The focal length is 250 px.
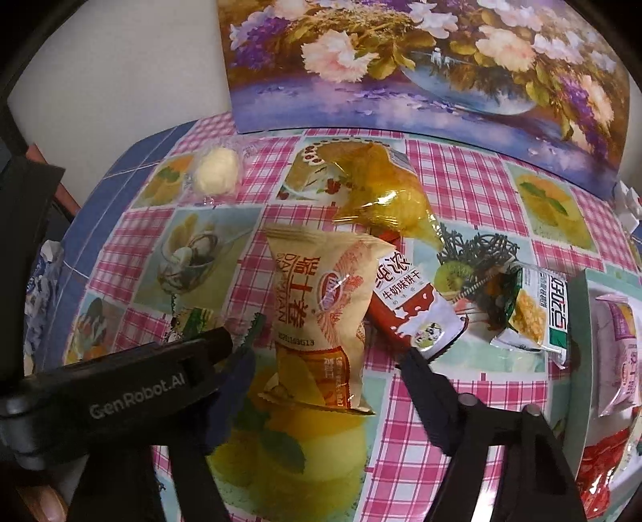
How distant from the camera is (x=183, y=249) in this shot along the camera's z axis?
0.207 meters

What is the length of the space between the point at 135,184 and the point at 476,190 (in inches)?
19.23

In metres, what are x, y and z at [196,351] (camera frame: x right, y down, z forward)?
(-0.045, 0.024, 0.075)

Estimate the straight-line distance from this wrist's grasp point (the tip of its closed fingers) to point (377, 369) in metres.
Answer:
0.036

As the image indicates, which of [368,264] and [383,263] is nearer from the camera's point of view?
[368,264]

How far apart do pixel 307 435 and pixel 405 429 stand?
58 millimetres

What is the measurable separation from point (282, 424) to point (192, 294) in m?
0.125

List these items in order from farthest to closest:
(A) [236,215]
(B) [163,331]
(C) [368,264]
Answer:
(A) [236,215], (B) [163,331], (C) [368,264]

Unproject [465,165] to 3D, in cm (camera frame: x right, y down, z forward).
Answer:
(15.1, -12.6, 21.1)

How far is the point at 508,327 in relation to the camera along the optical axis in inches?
4.62

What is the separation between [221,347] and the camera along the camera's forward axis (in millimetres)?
132

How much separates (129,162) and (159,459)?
56.4cm

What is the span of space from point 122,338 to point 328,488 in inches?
8.61

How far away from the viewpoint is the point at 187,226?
8.71 inches

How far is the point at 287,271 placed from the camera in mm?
108

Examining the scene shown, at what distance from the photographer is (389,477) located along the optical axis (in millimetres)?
108

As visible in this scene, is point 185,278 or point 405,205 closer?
point 405,205

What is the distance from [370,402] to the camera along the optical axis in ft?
0.433

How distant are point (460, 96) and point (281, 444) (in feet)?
1.193

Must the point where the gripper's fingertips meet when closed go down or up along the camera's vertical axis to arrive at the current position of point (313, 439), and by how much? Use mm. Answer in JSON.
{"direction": "down", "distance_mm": 57}

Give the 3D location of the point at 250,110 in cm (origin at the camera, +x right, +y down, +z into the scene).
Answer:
(-10.2, -23.6, 26.5)

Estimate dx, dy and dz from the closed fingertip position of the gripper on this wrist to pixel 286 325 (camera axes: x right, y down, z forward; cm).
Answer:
(-1.8, -1.7, -2.2)

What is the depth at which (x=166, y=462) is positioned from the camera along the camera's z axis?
0.394ft

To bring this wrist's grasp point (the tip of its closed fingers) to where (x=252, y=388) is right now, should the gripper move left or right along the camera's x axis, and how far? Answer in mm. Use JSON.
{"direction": "left", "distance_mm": 48}

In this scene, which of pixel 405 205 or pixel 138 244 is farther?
pixel 138 244

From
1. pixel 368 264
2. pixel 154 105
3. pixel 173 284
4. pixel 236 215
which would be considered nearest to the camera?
pixel 368 264

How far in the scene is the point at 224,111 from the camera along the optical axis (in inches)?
14.19
